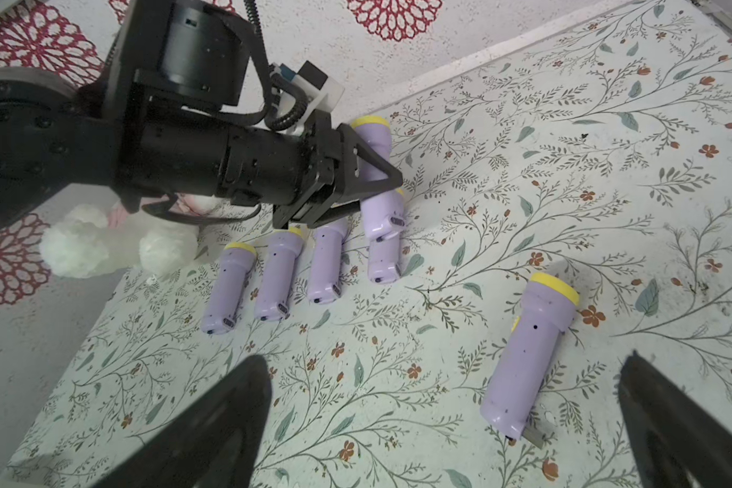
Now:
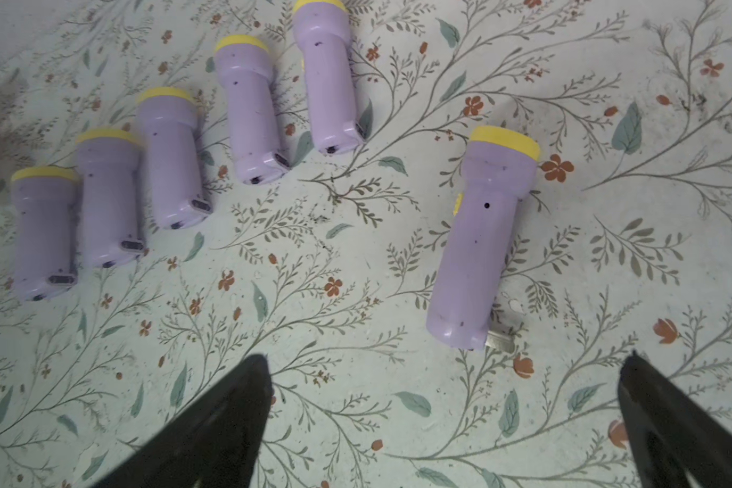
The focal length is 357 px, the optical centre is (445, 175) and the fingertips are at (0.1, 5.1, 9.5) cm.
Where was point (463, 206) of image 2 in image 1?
[518, 325]
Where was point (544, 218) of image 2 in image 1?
[579, 352]
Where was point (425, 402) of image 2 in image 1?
[467, 482]
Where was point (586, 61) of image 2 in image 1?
[621, 243]
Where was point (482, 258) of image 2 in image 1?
[527, 366]
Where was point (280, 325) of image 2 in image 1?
[369, 393]
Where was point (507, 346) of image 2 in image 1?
[539, 448]
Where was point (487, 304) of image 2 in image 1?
[527, 407]
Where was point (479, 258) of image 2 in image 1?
[525, 365]
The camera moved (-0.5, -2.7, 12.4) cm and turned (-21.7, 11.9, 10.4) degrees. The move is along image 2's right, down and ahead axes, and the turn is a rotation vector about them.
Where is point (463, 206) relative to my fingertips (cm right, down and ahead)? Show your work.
Same point in image 1: (518, 325)
Lens distortion: small, but non-square pixels can throw off triangulation
Depth by eye ≈ 21.5 cm
Right of the camera ≈ 1.1 cm
Down from the camera ≈ 1.7 cm
From the fingertips = (right, down, depth) − fingertips = (1.1, 1.7, 21.5) − (0.1, 5.1, 9.5) = (1.0, -3.4, 12.0) cm
Between the fingers? no
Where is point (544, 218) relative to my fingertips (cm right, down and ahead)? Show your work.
Same point in image 1: (579, 352)
Lens distortion: small
Without the rotation = (579, 352) rotated by (21.7, -11.9, -10.4) degrees = (505, 183)
Shift in x = 505 − 544 = -39 px
Pixels from centre = 505 − 445 = 60 px
Depth = (focal length × move right − pixels from centre × move ahead) / shift = (357 × (-0.5) − 60 × 12.4) / (-39) = (-178.5 − 744) / (-39) = -922.5 / (-39) = 23.7 cm
Right of the camera ≈ 6.5 cm
Down from the camera ≈ 2.6 cm
From the fingertips = (right, down, depth) − fingertips = (6.5, 2.6, 23.7) − (0.1, 5.1, 9.5) = (6.4, -2.5, 14.2) cm
Between the fingers? no
